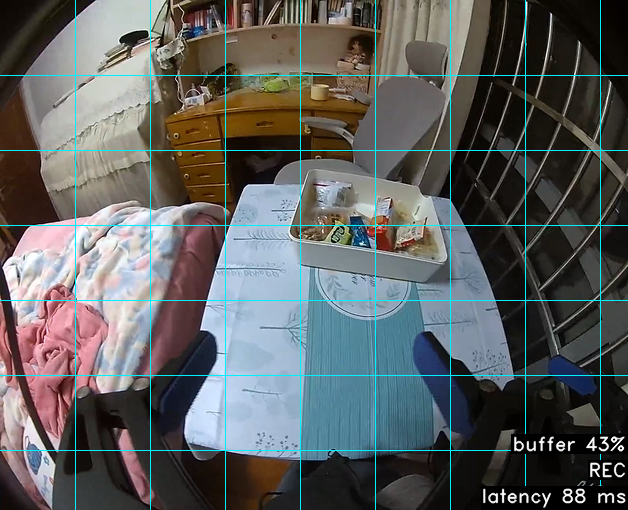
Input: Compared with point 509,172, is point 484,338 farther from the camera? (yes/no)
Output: No.
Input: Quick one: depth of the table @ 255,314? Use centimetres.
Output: 45.4
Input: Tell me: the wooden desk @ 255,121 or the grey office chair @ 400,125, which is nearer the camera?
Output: grey office chair
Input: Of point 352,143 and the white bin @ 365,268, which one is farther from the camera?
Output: point 352,143
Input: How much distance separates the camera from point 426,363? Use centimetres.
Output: 9.7
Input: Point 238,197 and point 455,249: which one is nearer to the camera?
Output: point 455,249
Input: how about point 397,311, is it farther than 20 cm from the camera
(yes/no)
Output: Yes.
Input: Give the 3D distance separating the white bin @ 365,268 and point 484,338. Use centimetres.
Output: 32.3
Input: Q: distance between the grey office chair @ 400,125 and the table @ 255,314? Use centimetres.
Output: 79.0
